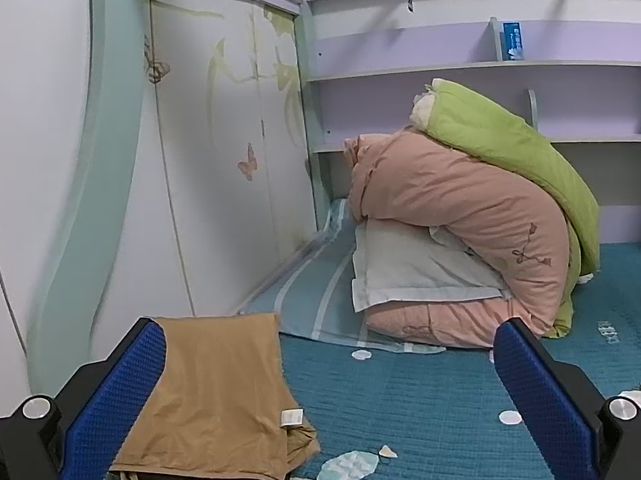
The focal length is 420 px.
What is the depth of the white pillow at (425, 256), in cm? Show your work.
Physical size: about 17.6 cm
Edge pixels: (423, 227), (430, 301)
Apparent size = sqrt((430 - 423)^2 + (301 - 227)^2) = 74 px
Depth = focal length * physical size / apparent size = 420 * 17.6 / 74 = 99.9 cm
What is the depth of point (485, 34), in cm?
127.4
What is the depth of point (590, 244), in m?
0.939
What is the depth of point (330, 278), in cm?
114.5
